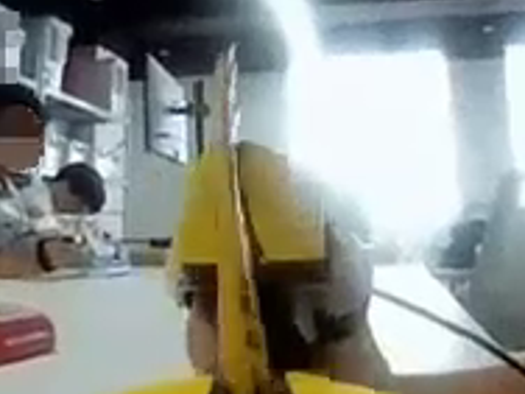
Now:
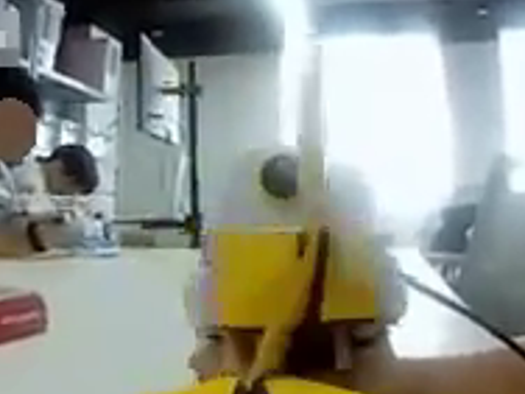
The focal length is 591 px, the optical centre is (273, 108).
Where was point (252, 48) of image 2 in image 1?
[258, 67]
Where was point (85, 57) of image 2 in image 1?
[91, 77]
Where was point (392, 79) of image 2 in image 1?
[398, 96]
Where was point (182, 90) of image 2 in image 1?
[190, 110]
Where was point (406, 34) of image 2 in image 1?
[411, 51]
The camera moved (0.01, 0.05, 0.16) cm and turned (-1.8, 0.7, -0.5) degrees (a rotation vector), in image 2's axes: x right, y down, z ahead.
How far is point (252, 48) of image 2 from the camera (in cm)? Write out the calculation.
In image 1: (258, 67)
Lens distortion: small
With the camera's turn undone = (258, 67) rotated by (1.8, -0.7, 0.5) degrees = (251, 48)
Shift in x = 251 - 252 = -1 px, too small to triangulate
Depth by eye ≈ 525.3 cm
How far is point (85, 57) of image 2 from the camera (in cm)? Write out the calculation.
In image 1: (91, 77)
Lens distortion: too large to triangulate
Depth by eye ≈ 456.6 cm
